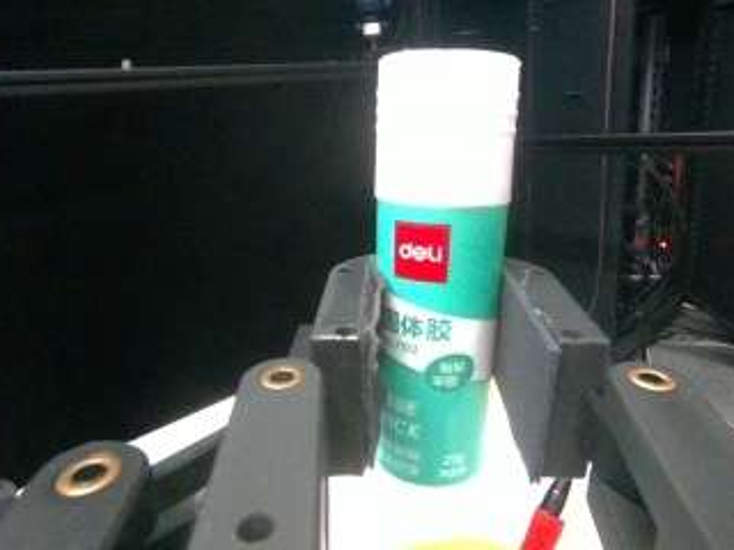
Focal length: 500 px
| the spot at column 193, row 214 camera distance (cm) | 101 |
| estimated depth of the spot at column 260, row 273 (cm) | 112 |
| Euclidean distance the spot at column 193, row 214 to the spot at column 159, row 280 (cm) | 15 |
